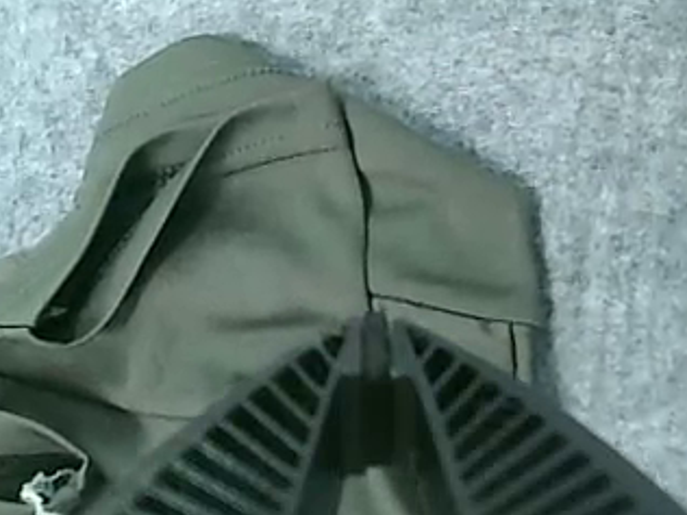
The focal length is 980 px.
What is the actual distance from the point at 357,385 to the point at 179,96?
0.164 m

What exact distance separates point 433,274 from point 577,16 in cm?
7.6

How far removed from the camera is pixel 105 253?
26.8 centimetres

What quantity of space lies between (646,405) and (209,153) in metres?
0.127

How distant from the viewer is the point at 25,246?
0.300 metres

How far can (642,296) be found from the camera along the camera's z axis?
0.750ft

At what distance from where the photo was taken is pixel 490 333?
23.0cm

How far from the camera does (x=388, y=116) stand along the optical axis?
0.249 metres

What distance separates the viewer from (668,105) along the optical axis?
0.231m

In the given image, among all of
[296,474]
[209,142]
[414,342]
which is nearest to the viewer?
[296,474]

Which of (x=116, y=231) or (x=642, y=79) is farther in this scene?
(x=116, y=231)

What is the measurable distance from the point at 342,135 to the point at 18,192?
0.111 meters

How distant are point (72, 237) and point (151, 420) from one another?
0.052 meters

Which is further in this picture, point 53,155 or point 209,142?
point 53,155

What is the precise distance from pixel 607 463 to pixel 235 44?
7.88 inches

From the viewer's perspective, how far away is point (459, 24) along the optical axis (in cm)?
25.4

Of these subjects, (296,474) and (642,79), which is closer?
(296,474)

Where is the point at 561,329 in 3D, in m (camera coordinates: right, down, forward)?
(0.053, 0.017, 0.235)

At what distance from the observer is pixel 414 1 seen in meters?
0.260

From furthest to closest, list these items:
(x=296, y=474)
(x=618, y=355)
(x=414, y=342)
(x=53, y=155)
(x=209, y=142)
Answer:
1. (x=53, y=155)
2. (x=209, y=142)
3. (x=618, y=355)
4. (x=414, y=342)
5. (x=296, y=474)

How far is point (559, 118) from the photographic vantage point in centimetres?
24.1

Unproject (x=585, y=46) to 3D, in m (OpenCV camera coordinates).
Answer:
(0.061, -0.053, 0.240)

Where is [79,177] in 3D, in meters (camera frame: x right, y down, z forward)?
(-0.077, -0.024, 0.296)
